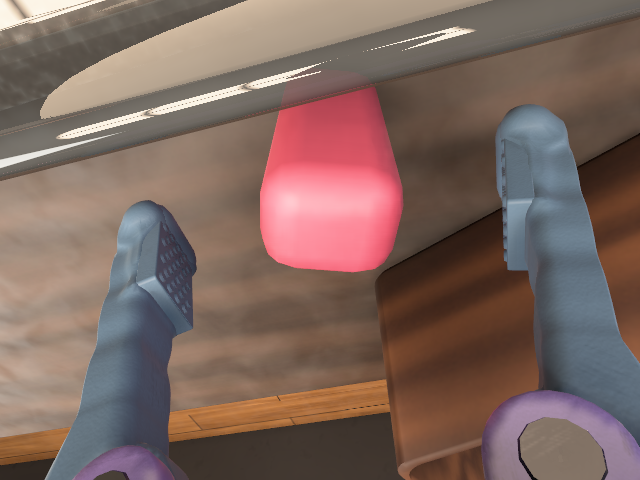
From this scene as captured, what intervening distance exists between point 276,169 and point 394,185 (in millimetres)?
27

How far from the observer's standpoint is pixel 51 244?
216mm

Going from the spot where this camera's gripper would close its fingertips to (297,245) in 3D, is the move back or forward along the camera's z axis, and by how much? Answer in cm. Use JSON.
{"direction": "back", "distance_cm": 3.7}

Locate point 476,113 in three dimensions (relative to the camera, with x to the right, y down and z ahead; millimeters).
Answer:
(63, -51, 170)

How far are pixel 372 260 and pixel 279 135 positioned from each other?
0.042 metres

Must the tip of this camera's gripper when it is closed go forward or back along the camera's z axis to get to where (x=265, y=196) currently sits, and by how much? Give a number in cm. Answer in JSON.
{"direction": "back", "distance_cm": 3.9}

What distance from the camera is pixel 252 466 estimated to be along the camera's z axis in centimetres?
170.1

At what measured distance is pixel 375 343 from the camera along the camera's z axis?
262 millimetres

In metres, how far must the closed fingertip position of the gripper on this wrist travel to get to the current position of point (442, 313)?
0.079

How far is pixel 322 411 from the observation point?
5.645 ft

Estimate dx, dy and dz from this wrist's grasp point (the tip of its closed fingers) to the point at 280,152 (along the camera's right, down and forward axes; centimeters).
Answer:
(-1.2, -0.6, -3.3)

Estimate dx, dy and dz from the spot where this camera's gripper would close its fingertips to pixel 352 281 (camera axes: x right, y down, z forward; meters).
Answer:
(0.015, 0.038, 0.094)

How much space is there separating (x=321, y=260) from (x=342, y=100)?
5.4 centimetres

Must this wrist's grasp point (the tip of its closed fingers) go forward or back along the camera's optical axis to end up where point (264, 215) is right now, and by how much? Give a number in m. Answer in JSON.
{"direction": "back", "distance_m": 0.036}

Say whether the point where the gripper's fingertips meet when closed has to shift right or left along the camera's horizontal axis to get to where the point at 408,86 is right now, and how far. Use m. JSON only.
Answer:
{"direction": "right", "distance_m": 0.032}

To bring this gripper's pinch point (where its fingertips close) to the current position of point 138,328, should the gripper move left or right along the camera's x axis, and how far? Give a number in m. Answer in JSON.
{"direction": "left", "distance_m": 0.045}

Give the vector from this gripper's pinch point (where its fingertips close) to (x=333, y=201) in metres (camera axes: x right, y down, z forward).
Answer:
(0.000, 0.006, -0.043)

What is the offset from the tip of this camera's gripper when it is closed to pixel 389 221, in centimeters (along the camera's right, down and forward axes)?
(1.3, 1.1, -3.9)

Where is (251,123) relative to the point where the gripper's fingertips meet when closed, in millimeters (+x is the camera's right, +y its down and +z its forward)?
(-31, -33, 39)

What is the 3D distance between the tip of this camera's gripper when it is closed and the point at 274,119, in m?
0.056
